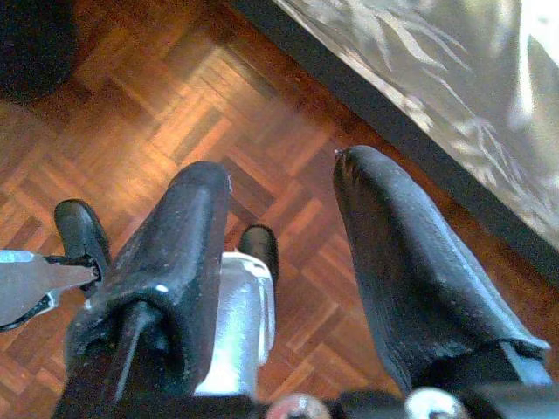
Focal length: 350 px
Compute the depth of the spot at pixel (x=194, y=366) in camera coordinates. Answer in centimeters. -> Its depth is about 6.5 centimeters.
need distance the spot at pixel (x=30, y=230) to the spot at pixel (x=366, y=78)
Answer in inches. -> 26.0 inches or so.
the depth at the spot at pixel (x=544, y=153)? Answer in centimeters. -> About 35.0 centimeters.
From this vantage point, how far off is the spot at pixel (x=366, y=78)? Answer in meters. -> About 0.477 meters from the camera.
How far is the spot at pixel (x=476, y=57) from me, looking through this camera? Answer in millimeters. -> 310 millimeters.
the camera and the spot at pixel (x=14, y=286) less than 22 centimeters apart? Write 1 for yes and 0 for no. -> 0
